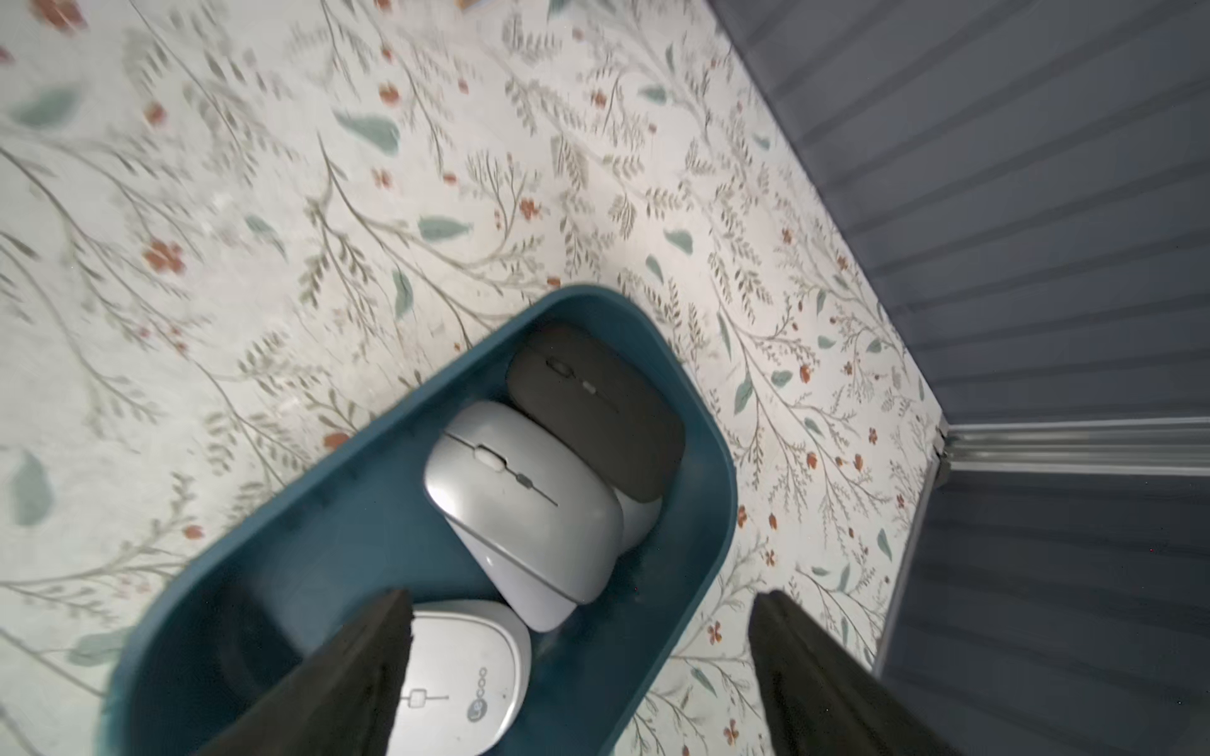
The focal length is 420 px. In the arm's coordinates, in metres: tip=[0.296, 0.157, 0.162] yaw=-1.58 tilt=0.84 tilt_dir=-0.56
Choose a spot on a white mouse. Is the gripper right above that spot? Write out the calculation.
White mouse: pixel (531, 510)
Spot straight below the gripper: (455, 538)
Error right in the image ≈ 0.025 m
Error up in the image ≈ 0.013 m
Image right, in the arm's axes = (cos(yaw), sin(yaw)) = (cos(-1.58), sin(-1.58)) = (-0.009, -1.000)
Image up, in the arm's axes = (-sin(yaw), cos(yaw)) = (1.000, -0.009)
Move = error right * image right + error up * image up = 0.025 * (-0.009, -1.000) + 0.013 * (1.000, -0.009) = (0.013, -0.025) m
Target = tip + move = (0.296, 0.157) + (0.013, -0.025) = (0.309, 0.132) m
Length of the move = sqrt(0.013^2 + (-0.025)^2) = 0.028 m
Lined up (within 0.02 m)? 0.028 >= 0.02, so no
